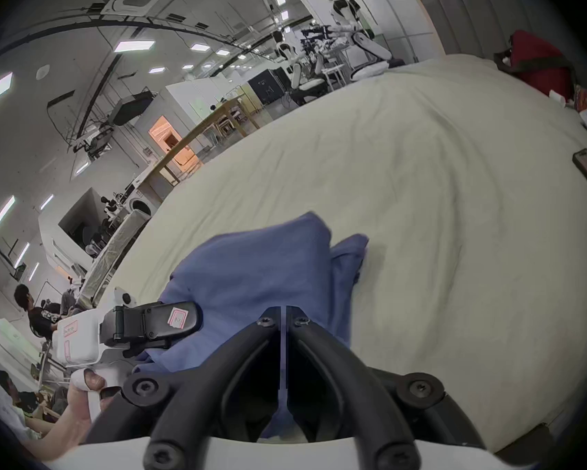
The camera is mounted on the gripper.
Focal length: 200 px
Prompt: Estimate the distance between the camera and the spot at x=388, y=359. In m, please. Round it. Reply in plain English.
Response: Approximately 0.11 m.

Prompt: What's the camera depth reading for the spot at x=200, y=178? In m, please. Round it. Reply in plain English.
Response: About 0.86 m from the camera.

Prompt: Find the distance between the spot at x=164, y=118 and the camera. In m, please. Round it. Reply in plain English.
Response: Looks like 5.18 m.

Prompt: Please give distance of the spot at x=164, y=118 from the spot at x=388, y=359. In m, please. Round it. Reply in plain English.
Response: ~8.17 m

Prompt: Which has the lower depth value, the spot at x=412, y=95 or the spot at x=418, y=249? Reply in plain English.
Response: the spot at x=418, y=249

